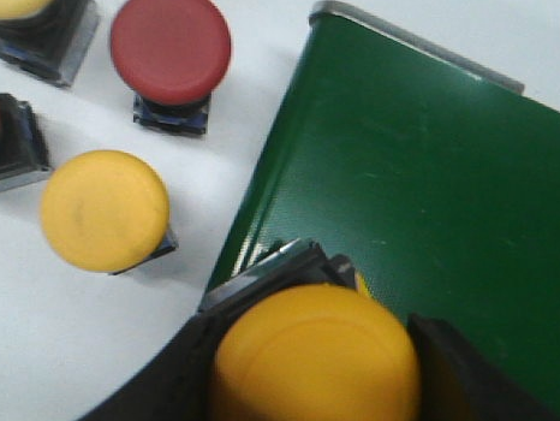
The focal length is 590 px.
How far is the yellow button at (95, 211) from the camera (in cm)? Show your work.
True span ≈ 3.7 cm
Edges: (41, 211), (168, 211)
Apparent span = 168 - 41 = 127 px
Depth = focal length * true span / apparent span = 590 * 3.7 / 127 = 17.2 cm
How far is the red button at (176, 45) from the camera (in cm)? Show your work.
True span ≈ 3.7 cm
Edges: (111, 45), (230, 45)
Apparent span = 230 - 111 = 119 px
Depth = focal length * true span / apparent span = 590 * 3.7 / 119 = 18.3 cm
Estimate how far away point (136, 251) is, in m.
0.18
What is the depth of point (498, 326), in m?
0.21
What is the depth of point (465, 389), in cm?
9.0
